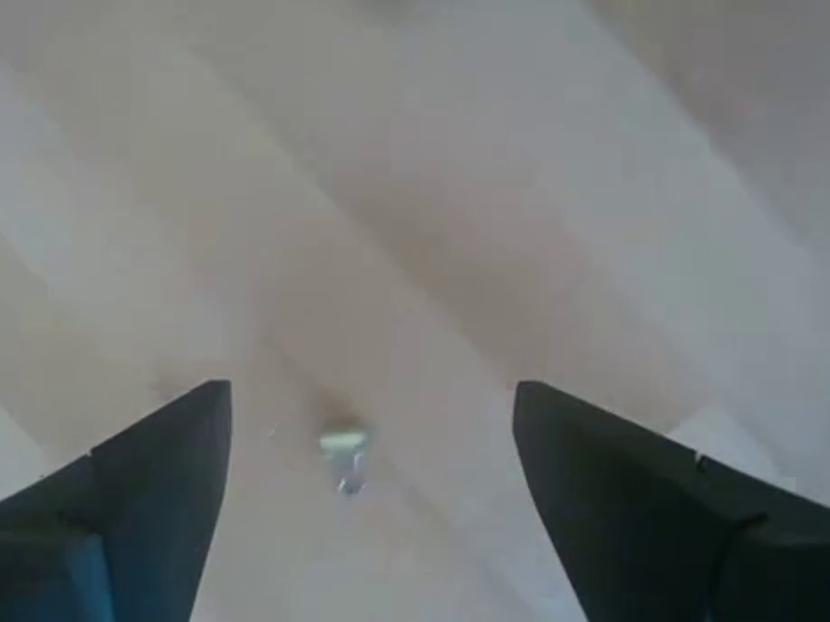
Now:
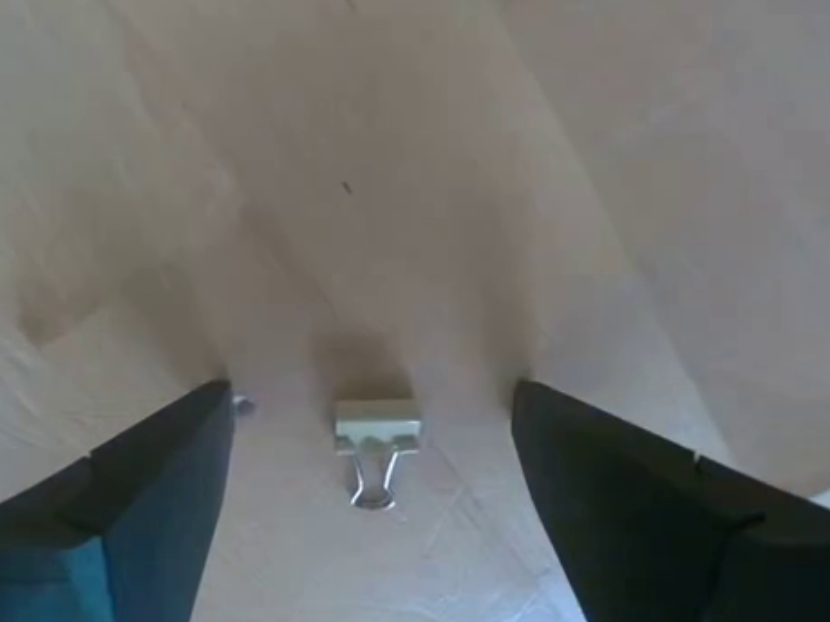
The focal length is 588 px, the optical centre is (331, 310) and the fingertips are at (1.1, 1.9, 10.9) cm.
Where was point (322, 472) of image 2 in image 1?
[319, 471]
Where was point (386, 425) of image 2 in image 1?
[346, 437]
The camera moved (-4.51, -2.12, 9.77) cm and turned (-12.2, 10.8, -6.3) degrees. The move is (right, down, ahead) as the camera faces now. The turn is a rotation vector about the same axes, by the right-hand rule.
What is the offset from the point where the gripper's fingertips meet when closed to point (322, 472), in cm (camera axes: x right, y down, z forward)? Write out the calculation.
In image 1: (319, 471)
Lens distortion: small
Without the rotation = (319, 471) rotated by (12.2, -10.8, 6.3) degrees = (198, 336)
Parallax in y = 336 - 472 = -136 px
Pixels from centre = 336 - 310 = 26 px
Depth = (focal length * move down - pixels from centre * move ahead) / parallax = (588 * (-2.12) - 26 * 9.77) / (-136) = (-1246.56 - 254.02) / (-136) = -1500.58 / (-136) = 11.0 cm
Right of the camera = (x - centre x) * depth / focal length = (322 - 331) * 11.0 / 588 = -0.2 cm
Down from the camera = (y - centre y) * depth / focal length = (472 - 310) * 11.0 / 588 = 3.0 cm
From the fingertips = (right, down, depth) - fingertips = (-0.2, 3.0, 11.0) - (1.1, 1.9, 10.9) = (-1.3, 1.1, 0.1) cm
Between the fingers? maybe
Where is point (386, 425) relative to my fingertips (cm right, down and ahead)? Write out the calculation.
In image 1: (346, 437)
Lens distortion: small
Without the rotation = (346, 437) rotated by (12.2, -10.8, 6.3) degrees = (228, 305)
Parallax in x = 228 - 386 = -158 px
Pixels from centre = 228 - 331 = -103 px
Depth = (focal length * move right - pixels from centre * move ahead) / parallax = (588 * (-4.51) - (-103) * 9.77) / (-158) = (-2651.88 - (-1006.31)) / (-158) = -1645.57 / (-158) = 10.4 cm
Right of the camera = (x - centre x) * depth / focal length = (386 - 331) * 10.4 / 588 = 1.0 cm
Down from the camera = (y - centre y) * depth / focal length = (425 - 310) * 10.4 / 588 = 2.0 cm
From the fingertips = (right, down, depth) - fingertips = (1.0, 2.0, 10.4) - (1.1, 1.9, 10.9) = (-0.1, 0.1, -0.5) cm
Between the fingers? yes
